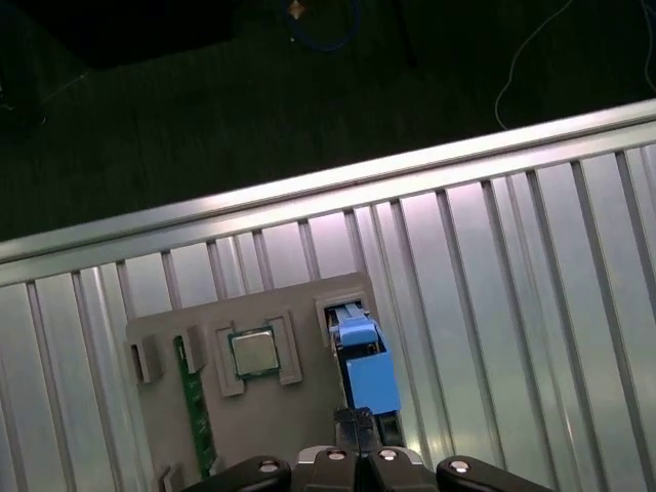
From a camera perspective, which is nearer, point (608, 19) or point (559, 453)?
point (559, 453)

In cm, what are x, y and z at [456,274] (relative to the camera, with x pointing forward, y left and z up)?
(34.3, -10.9, -2.0)

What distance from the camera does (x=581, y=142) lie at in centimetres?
34.4

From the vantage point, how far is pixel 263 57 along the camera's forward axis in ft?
3.78

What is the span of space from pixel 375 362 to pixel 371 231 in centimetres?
16.8

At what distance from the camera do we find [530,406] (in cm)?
33.8

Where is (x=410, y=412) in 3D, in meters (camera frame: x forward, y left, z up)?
(0.338, -0.069, -0.136)

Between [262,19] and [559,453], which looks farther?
[262,19]

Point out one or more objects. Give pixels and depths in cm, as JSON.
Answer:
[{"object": "holder", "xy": [292, 431], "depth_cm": 33.0}, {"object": "green memory stick", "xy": [195, 409], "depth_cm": 31.3}, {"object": "square processor chip", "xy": [254, 352], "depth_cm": 31.9}, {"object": "ribbed metal table", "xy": [511, 286], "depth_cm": 34.1}, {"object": "disk", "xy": [365, 367], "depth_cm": 18.8}]

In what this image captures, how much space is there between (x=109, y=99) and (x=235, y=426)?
3.753ft

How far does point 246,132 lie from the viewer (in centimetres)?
114.3

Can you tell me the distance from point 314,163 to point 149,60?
56.1cm

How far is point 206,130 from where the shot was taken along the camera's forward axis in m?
1.15

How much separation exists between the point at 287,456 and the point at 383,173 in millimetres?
248

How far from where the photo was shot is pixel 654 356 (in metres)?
0.34

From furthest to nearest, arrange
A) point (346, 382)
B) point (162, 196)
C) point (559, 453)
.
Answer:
point (162, 196) → point (559, 453) → point (346, 382)

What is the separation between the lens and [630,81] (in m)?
1.16

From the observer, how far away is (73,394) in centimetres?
33.6
